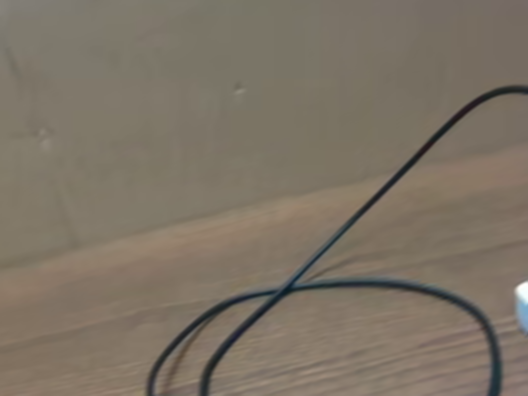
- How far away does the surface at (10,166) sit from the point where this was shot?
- 60.5 centimeters
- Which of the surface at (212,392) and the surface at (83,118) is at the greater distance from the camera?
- the surface at (83,118)
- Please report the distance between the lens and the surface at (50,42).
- 56.9 centimeters
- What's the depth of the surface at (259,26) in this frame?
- 58.2 centimeters
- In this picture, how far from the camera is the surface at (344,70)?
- 60.3 centimeters
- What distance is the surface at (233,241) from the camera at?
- 57.8 centimeters
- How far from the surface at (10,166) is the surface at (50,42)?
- 12.9 centimeters
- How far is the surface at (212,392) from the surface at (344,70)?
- 33.3 centimeters
